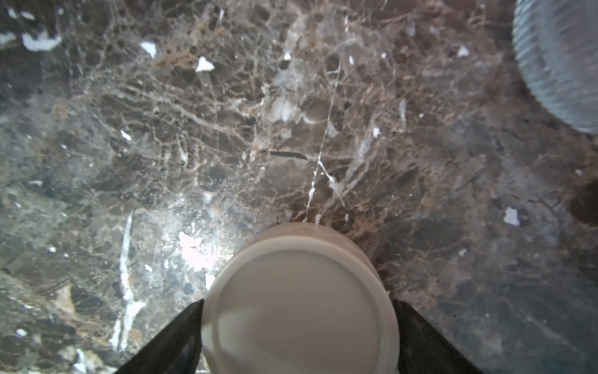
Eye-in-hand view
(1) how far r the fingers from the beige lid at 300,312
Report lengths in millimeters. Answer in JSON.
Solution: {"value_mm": 20}
